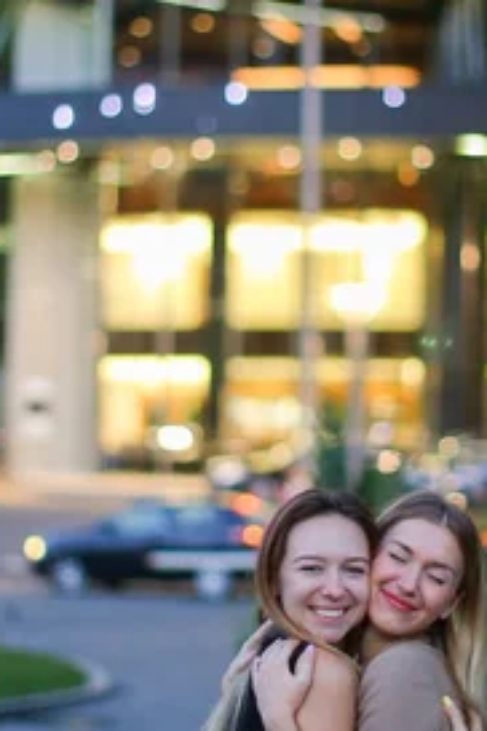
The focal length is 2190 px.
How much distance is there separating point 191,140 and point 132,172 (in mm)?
5731

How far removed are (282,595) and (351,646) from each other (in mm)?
181

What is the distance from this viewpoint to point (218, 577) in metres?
33.3

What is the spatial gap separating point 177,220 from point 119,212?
1692mm

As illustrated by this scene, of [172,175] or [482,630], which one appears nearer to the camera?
[482,630]

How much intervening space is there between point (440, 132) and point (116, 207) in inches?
448

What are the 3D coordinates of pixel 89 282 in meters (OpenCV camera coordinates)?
(-4.32, -2.33, 61.57)

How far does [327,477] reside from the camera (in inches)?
452

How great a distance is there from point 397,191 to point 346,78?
15.0 feet

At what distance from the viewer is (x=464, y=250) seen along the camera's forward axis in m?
60.7

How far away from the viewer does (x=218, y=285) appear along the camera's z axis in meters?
62.2

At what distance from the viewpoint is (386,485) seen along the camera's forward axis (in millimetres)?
11664

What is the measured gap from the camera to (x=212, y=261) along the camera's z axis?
203 ft

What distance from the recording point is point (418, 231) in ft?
200

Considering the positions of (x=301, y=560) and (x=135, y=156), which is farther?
(x=135, y=156)

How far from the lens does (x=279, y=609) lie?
389cm

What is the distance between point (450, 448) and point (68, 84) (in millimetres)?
15865

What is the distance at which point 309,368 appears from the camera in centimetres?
4031

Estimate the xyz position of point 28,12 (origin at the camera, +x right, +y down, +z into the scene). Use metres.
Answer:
(-5.69, -9.33, 57.74)

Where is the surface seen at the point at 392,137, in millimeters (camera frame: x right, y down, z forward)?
(3723, -5703, 54677)
